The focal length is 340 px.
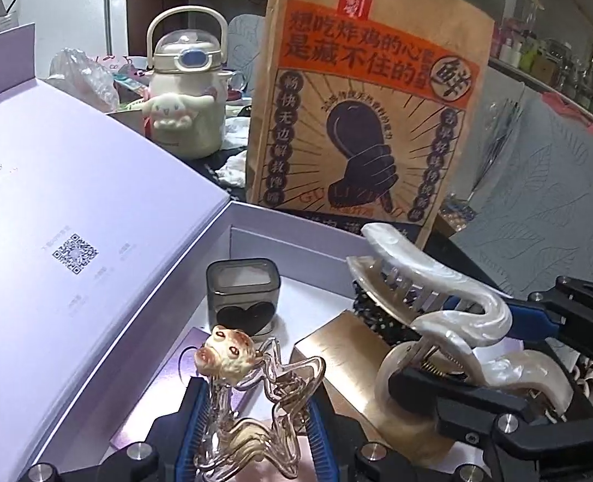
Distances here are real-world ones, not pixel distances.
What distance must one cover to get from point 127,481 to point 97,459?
0.112 m

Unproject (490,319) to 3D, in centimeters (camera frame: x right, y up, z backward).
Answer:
(7.9, -2.7, -11.5)

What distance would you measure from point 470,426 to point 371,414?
0.070 meters

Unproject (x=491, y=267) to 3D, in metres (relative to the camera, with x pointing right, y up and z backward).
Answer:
(0.465, -0.041, -0.698)

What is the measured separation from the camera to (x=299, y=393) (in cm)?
10.5

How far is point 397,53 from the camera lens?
0.606ft

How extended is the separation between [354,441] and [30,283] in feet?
0.504

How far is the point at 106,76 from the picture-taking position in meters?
0.292

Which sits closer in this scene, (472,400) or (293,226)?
(472,400)

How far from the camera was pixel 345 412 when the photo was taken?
0.151 m

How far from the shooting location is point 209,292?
18.8 cm

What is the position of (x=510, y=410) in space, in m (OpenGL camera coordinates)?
(0.069, -0.048, -0.079)

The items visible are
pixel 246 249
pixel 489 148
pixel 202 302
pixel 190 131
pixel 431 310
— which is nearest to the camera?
pixel 431 310

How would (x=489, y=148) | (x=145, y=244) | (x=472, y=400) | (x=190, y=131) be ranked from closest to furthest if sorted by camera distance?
(x=472, y=400) → (x=145, y=244) → (x=190, y=131) → (x=489, y=148)

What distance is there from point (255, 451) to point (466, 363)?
2.93 inches

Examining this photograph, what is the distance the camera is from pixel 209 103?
337 mm

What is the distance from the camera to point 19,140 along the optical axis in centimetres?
16.1

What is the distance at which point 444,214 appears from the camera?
1.432 m

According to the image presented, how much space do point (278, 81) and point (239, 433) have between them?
0.613 feet

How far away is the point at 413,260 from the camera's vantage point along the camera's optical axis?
0.439ft

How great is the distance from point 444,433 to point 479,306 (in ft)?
0.189

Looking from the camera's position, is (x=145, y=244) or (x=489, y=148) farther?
(x=489, y=148)

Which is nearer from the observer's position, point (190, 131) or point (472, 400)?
point (472, 400)
